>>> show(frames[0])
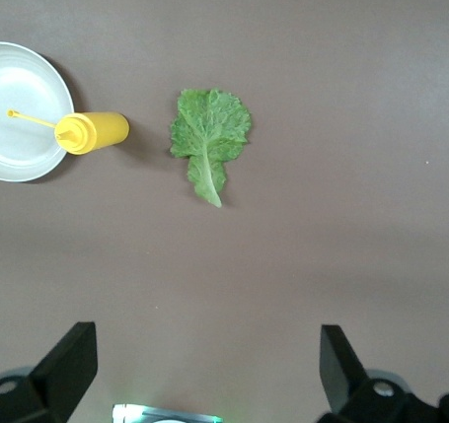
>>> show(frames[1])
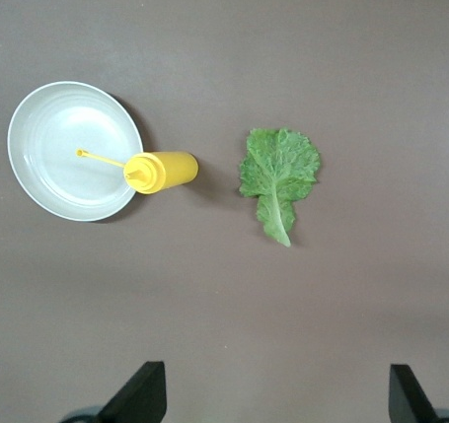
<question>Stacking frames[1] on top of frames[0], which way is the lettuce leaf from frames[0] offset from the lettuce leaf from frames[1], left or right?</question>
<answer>left</answer>
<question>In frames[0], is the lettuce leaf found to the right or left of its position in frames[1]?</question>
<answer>left</answer>
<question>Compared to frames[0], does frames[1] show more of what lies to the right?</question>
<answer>no</answer>
